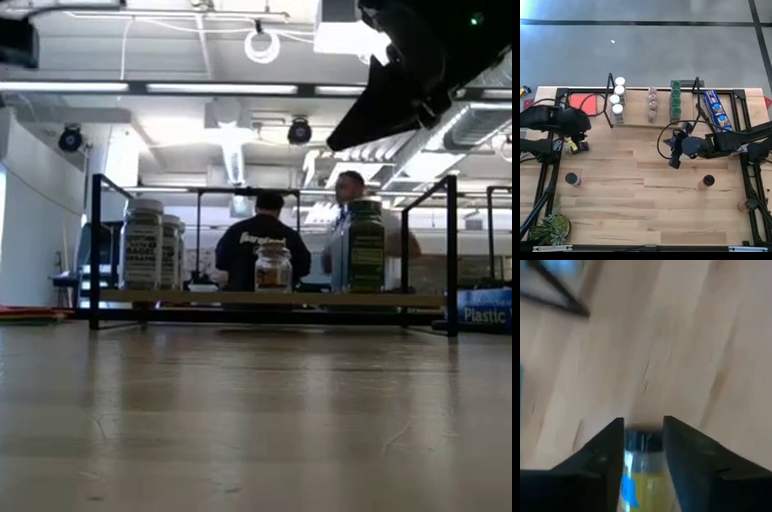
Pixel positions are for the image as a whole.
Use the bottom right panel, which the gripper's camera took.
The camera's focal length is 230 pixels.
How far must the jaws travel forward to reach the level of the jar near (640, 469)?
8.2 cm

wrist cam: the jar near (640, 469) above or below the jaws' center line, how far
down by 9.3 cm

